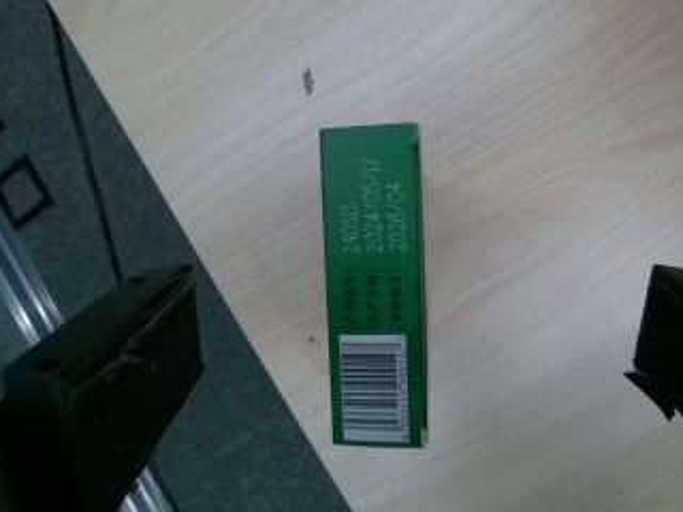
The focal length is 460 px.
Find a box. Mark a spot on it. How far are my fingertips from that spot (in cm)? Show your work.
Where the fingertips would meet: pixel (414, 287), depth ~ 11.4 cm
Box: pixel (370, 154), depth ~ 12.4 cm
Forward = object depth - fingertip depth = 12.4 - 11.4 = 1.0 cm
Right of the fingertips ~ -1.1 cm
Down from the fingertips ~ -3.5 cm
Total distance = sqrt(forward**2 + right**2 + down**2) = sqrt(1.0**2 + (-1.1)**2 + (-3.5)**2) = 3.8 cm
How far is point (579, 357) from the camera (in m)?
0.263
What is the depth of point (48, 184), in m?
0.970
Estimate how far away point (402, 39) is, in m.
0.261
